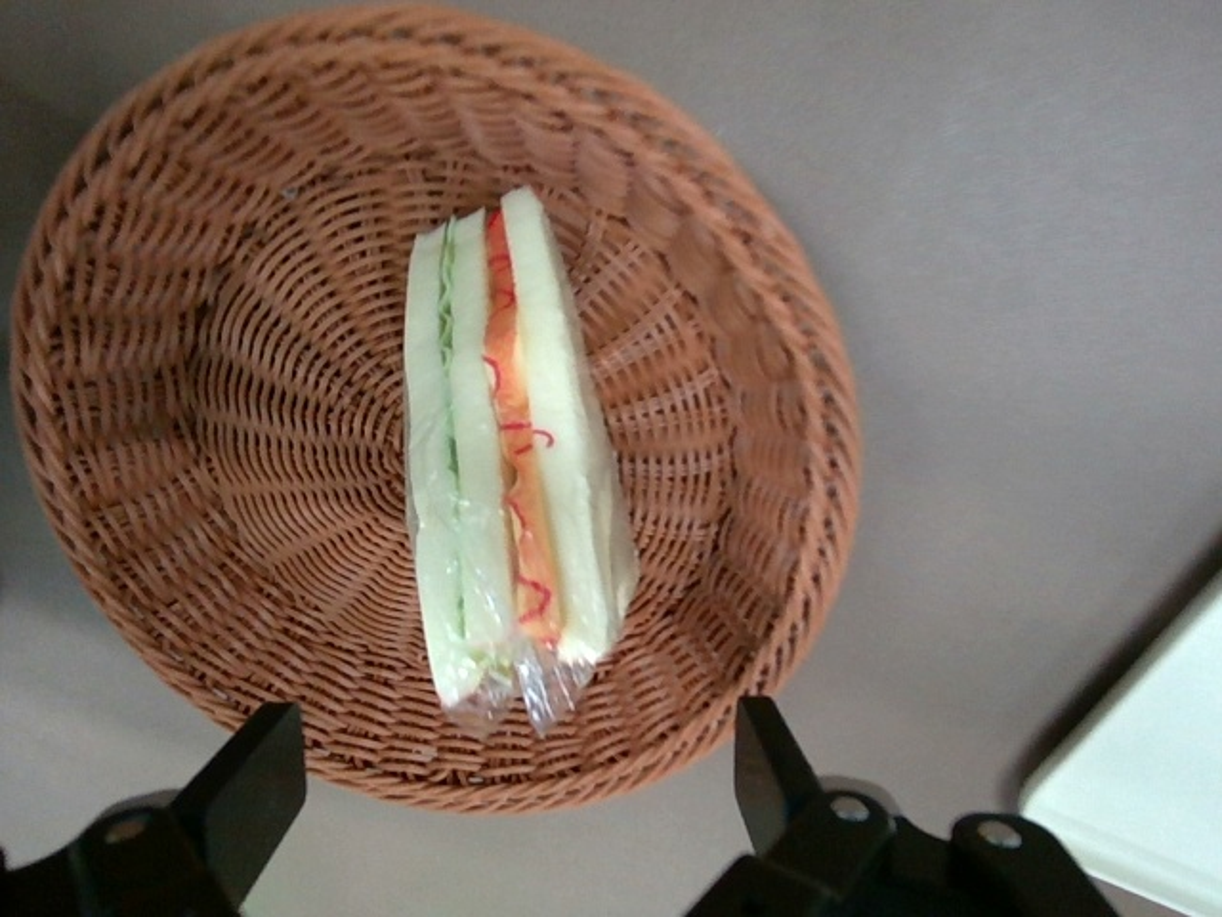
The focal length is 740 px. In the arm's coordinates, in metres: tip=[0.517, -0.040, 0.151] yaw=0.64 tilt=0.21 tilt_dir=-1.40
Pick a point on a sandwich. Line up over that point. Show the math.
Sandwich: pixel (506, 467)
Going straight down, the gripper lands at: (577, 640)
Gap right in the picture ≈ -0.023 m
Gap up in the picture ≈ 0.037 m
Picture right, in the arm's axes = (cos(yaw), sin(yaw)) = (cos(0.64), sin(0.64)) = (0.802, 0.597)
Picture up, in the arm's axes = (-sin(yaw), cos(yaw)) = (-0.597, 0.802)
Move = gap right × picture right + gap up × picture up = -0.023 × (0.802, 0.597) + 0.037 × (-0.597, 0.802) = (-0.041, 0.016) m
Target = tip + move = (0.517, -0.040) + (-0.041, 0.016) = (0.476, -0.024) m
Distance to move = √((-0.041)² + 0.016²) = 0.044 m
Lined up before the move (within 0.02 m)? 0.044 ≥ 0.02, so no
